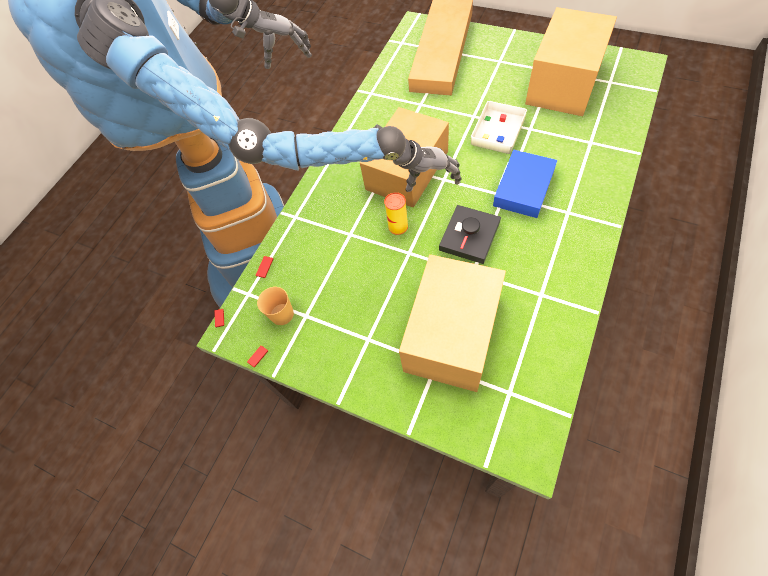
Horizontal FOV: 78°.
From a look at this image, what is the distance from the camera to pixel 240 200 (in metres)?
1.666

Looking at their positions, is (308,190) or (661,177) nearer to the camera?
(308,190)

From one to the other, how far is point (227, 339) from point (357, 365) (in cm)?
39.2

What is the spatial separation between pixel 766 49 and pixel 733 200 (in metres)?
1.022

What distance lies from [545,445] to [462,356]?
306 millimetres

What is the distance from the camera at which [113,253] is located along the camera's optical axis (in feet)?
8.127

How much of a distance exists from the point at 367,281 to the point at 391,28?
2.367 metres

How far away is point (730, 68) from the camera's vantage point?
8.647ft

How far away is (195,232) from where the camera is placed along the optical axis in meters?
2.486

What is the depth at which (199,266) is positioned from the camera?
238.4cm

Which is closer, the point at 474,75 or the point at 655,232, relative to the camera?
the point at 474,75

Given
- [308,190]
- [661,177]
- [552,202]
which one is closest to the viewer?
[552,202]

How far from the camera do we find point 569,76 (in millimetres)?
1526

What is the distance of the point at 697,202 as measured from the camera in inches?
89.03

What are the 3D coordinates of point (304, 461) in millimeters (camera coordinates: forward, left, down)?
(1895, 315, 688)

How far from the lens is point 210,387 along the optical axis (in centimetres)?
208.0

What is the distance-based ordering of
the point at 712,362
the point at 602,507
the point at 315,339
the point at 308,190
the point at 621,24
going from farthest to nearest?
1. the point at 621,24
2. the point at 712,362
3. the point at 602,507
4. the point at 308,190
5. the point at 315,339

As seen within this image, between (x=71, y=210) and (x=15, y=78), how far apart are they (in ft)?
2.229

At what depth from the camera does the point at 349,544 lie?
5.719ft

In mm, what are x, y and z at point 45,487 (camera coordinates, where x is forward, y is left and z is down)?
(1952, 1382, 815)

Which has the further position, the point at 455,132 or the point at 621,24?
the point at 621,24

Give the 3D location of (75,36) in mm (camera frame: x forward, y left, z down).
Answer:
(980, 632, -516)

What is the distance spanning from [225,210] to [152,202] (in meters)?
1.191
